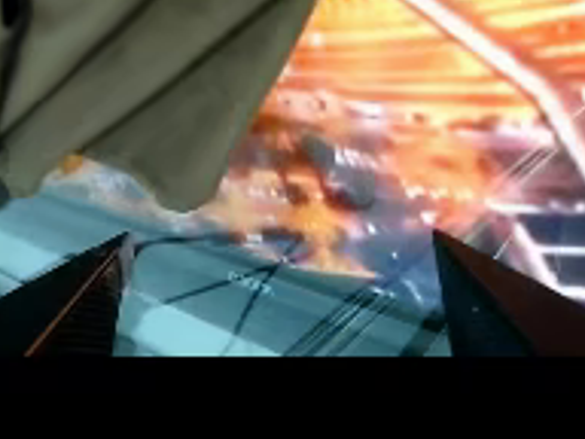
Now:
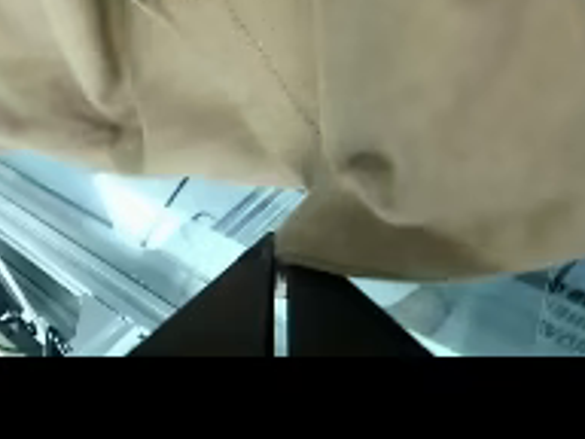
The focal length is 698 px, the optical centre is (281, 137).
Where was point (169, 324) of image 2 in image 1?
on the gripper
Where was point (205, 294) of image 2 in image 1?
on the gripper
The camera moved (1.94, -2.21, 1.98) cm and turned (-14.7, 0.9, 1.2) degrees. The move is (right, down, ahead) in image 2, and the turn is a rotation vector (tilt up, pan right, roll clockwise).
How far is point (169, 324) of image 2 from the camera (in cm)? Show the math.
Same point in image 1: it moves with the camera, so can't triangulate
Depth ≈ 13.7 cm
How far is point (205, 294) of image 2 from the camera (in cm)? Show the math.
Same point in image 1: it moves with the camera, so can't triangulate
Depth ≈ 15.2 cm
